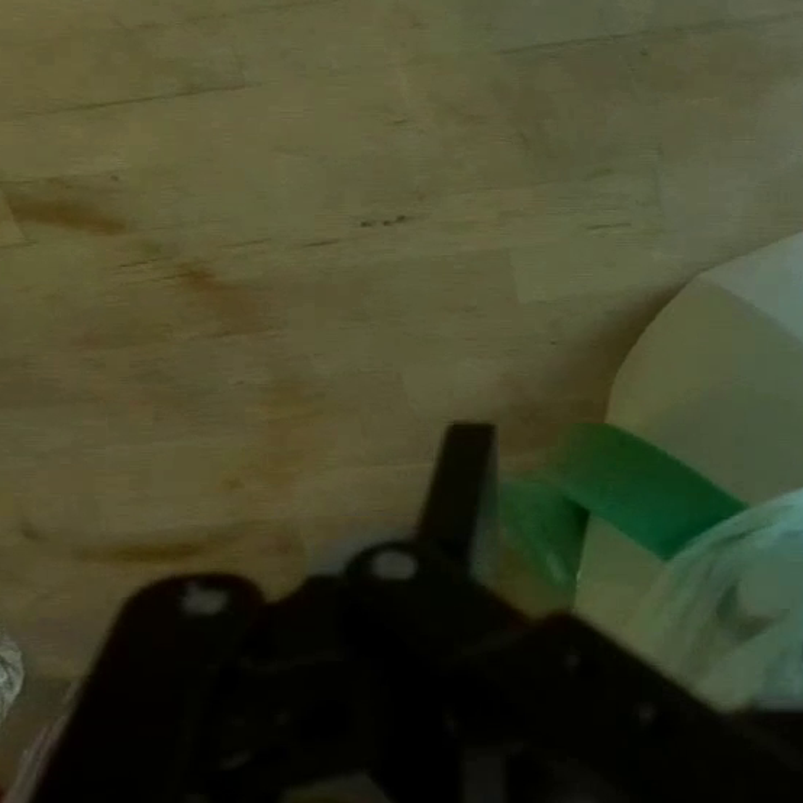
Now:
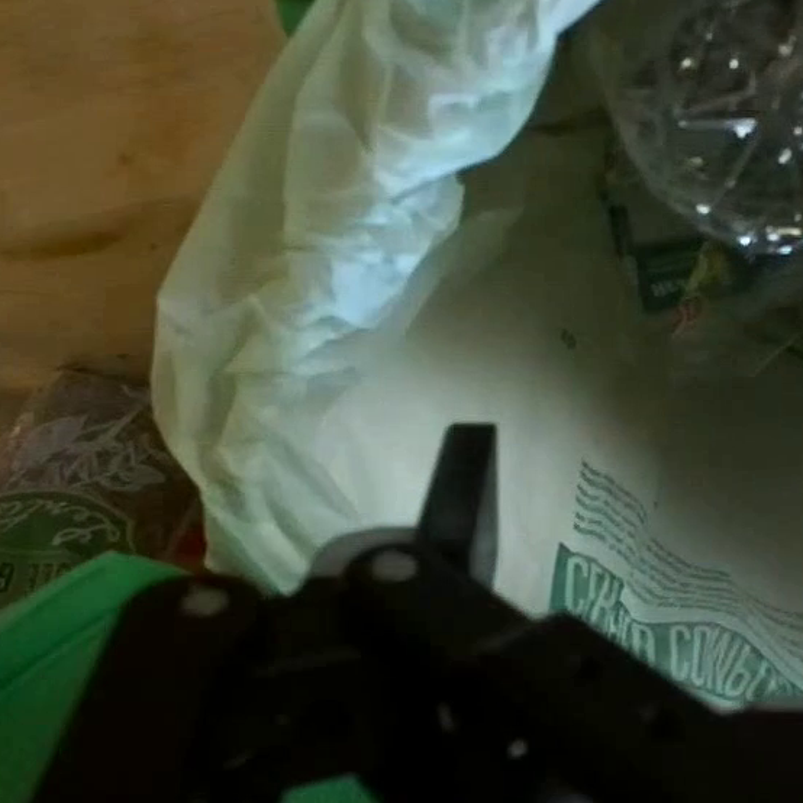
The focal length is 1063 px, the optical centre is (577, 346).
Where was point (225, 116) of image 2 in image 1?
[340, 457]
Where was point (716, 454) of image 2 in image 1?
out of view
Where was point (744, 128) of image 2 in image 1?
out of view
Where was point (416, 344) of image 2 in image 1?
out of view
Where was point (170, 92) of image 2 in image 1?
[292, 432]
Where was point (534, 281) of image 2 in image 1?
hidden
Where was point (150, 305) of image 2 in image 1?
hidden
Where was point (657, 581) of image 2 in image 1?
out of view
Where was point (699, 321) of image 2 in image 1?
out of view
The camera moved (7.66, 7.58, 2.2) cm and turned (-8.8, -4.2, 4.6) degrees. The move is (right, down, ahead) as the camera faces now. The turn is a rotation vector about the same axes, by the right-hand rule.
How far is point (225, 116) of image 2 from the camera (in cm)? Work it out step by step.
Same point in image 1: (340, 457)
Lens distortion: small
Corrected for the turn = (340, 457) rotated by (8.8, 4.2, -4.6) degrees = (425, 308)
Disparity in x = 425 − 225 = 200 px
Pixels from centre = 425 − 577 = -152 px
Depth = (focal length × move right − pixels from centre × move ahead) ÷ disparity = (1063 × 7.66 − (-152) × 2.2) ÷ 200 = (8142.58 − (-334.4)) ÷ 200 = 8476.98 ÷ 200 = 42.4 cm
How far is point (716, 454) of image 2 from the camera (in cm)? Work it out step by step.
Same point in image 1: out of view, so can't triangulate
Estimated depth ≈ 33.6 cm
